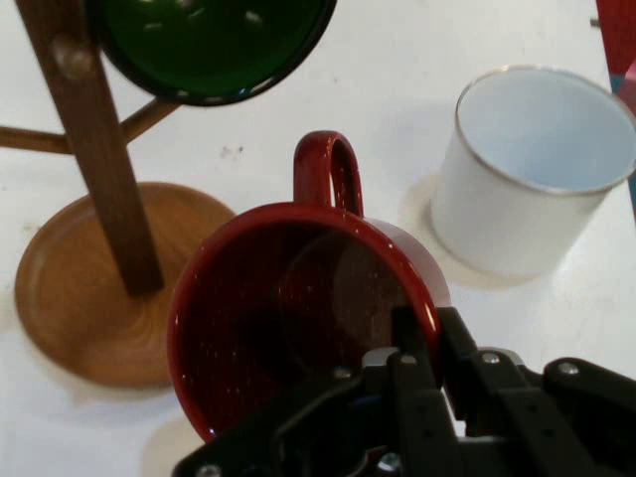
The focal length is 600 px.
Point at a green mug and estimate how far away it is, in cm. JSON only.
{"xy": [208, 39], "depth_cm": 22.7}
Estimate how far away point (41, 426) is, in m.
0.339
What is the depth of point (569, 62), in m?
0.547
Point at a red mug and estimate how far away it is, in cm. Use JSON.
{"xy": [298, 297], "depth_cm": 24.6}
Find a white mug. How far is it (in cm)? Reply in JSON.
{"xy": [537, 168], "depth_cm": 35.4}
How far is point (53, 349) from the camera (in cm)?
35.0
